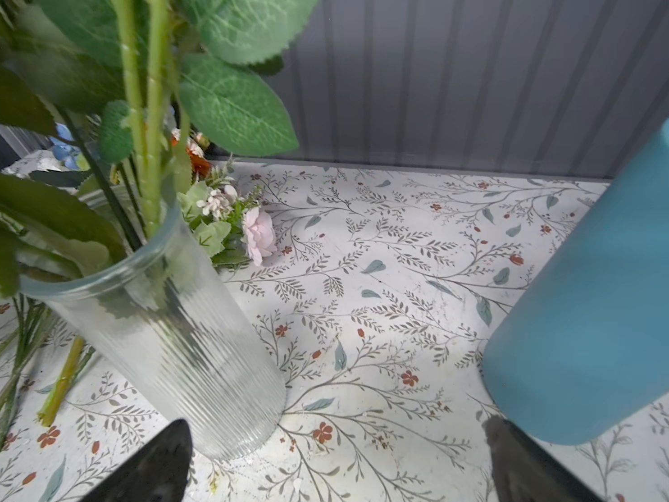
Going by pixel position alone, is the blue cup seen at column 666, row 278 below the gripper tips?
No.

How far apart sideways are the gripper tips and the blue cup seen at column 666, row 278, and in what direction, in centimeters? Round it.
Looks like 14 cm to the right.

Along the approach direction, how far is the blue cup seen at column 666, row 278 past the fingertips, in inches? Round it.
Around 2 in forward.

